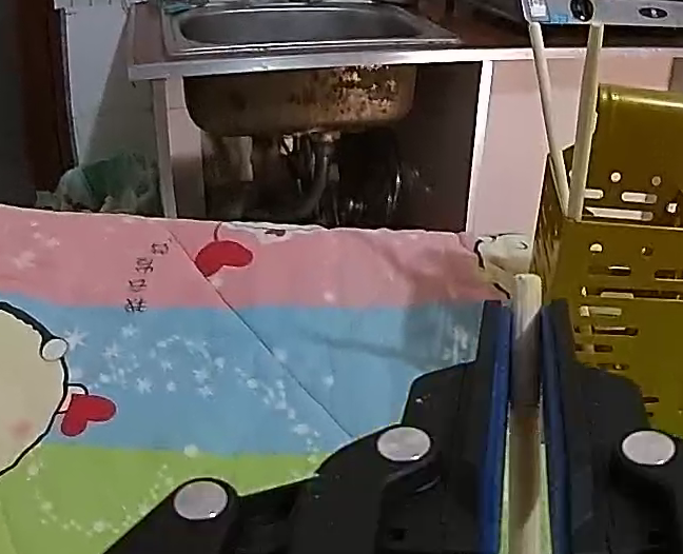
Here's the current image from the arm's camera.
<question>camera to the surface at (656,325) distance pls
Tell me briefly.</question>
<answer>Depth: 27.0 cm.</answer>
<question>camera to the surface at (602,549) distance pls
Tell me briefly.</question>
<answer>Depth: 6.3 cm.</answer>
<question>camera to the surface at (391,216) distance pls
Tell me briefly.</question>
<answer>Depth: 154.8 cm.</answer>
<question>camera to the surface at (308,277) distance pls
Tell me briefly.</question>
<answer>Depth: 43.4 cm.</answer>
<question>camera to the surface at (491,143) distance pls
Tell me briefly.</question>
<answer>Depth: 121.5 cm.</answer>
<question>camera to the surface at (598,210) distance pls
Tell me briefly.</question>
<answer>Depth: 32.3 cm.</answer>
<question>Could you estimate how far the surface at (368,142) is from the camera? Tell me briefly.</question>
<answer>Depth: 152.9 cm.</answer>
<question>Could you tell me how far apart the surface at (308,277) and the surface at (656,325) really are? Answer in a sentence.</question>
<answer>It comes to 23.2 cm.</answer>
